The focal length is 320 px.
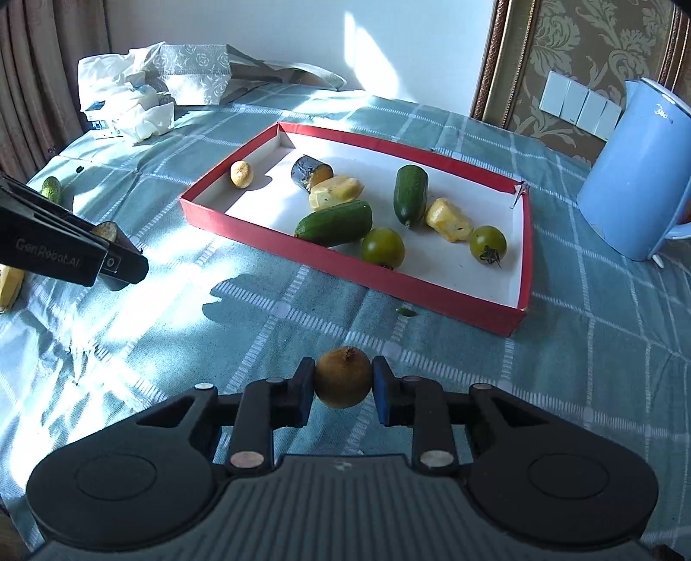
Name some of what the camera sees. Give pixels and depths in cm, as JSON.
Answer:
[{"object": "round brown fruit", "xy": [343, 378], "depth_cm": 12.8}]

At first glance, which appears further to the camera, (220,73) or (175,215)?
(220,73)

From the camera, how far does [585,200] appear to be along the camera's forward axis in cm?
34.6

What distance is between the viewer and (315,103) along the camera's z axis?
1.604 ft

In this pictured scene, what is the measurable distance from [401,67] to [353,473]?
0.777 meters

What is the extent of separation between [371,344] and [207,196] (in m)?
0.222

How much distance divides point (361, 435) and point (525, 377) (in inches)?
5.20

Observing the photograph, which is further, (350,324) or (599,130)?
(599,130)

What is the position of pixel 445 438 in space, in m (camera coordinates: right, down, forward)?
(0.023, 0.033, 0.063)

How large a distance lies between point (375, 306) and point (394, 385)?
14.6cm

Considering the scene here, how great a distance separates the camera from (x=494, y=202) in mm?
331

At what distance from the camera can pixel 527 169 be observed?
40.2 cm

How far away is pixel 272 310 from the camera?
0.242 meters

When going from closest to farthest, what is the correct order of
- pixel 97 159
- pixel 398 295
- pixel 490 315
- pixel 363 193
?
pixel 490 315, pixel 398 295, pixel 363 193, pixel 97 159

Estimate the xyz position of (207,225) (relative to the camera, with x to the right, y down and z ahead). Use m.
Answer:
(-0.125, -0.058, 0.278)

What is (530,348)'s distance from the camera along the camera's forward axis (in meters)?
0.227

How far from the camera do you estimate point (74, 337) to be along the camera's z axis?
0.208 m

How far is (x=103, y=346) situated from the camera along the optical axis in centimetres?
20.6
